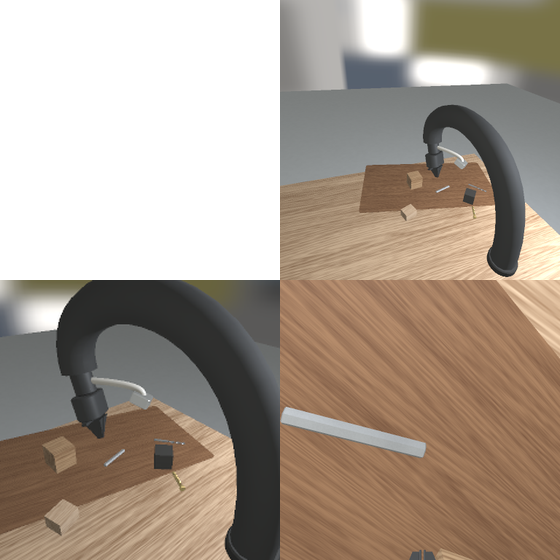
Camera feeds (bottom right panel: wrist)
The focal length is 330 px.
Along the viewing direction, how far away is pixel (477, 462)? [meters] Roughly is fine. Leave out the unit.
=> 0.19
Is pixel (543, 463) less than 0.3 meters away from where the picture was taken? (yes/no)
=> Yes
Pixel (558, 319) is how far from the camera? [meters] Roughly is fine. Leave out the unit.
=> 0.17
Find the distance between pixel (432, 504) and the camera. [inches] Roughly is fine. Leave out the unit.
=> 8
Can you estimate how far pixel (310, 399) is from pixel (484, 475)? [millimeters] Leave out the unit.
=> 106
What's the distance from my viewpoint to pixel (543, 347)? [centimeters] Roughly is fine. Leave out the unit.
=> 18
